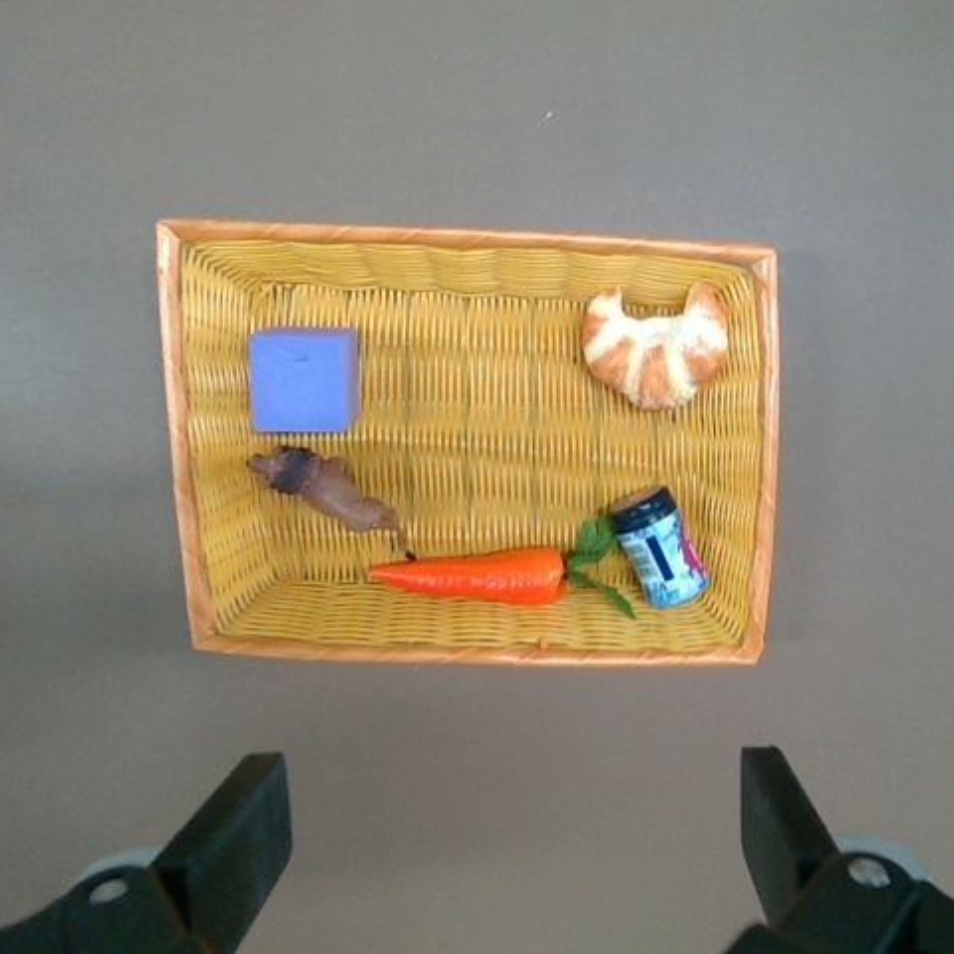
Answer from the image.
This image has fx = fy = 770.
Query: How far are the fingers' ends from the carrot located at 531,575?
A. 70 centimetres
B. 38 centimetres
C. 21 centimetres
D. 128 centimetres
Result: B
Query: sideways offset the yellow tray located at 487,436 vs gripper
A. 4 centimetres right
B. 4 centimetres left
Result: B
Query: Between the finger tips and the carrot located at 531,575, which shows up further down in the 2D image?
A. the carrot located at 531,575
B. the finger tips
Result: B
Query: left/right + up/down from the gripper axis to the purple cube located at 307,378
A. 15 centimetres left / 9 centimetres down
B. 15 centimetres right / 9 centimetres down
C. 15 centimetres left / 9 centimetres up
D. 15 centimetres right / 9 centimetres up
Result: C
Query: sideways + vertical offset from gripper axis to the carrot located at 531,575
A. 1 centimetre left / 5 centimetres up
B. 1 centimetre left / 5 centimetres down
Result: B
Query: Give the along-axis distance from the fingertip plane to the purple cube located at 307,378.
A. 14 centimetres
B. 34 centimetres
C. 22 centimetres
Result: B
